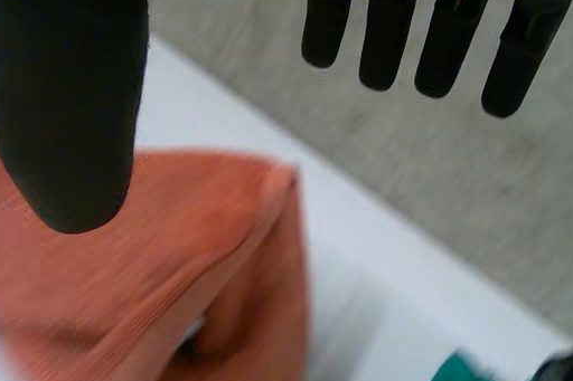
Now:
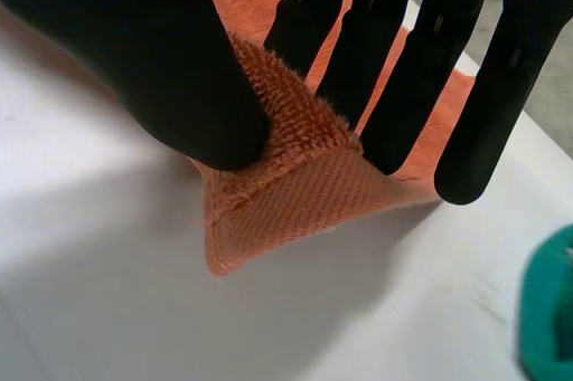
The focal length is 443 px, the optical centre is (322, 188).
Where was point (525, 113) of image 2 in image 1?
[405, 221]
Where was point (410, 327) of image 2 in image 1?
out of view
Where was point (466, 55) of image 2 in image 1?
[343, 175]
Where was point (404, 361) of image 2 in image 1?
out of view
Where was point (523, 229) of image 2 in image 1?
out of view
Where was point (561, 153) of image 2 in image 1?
[442, 255]
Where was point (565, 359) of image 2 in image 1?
out of view
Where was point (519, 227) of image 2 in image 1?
out of view
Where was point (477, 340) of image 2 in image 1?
out of view
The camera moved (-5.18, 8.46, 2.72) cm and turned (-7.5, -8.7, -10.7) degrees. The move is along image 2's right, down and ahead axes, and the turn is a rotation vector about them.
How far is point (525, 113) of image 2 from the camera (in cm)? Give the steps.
In image 1: (405, 221)
Lens distortion: small
Corrected for the turn = (405, 221) rotated by (7.5, 8.7, 10.7) degrees = (474, 185)
Parallax in y = 185 - 113 = 72 px
Pixels from centre = 185 - 188 = -3 px
Depth = (focal length * move down - pixels from centre * move ahead) / parallax = (443 * 8.46 - (-3) * 2.72) / 72 = (3747.78 - (-8.16)) / 72 = 3755.94 / 72 = 52.2 cm
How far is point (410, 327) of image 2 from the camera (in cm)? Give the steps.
In image 1: out of view, so can't triangulate
Estimated depth: about 16.2 cm
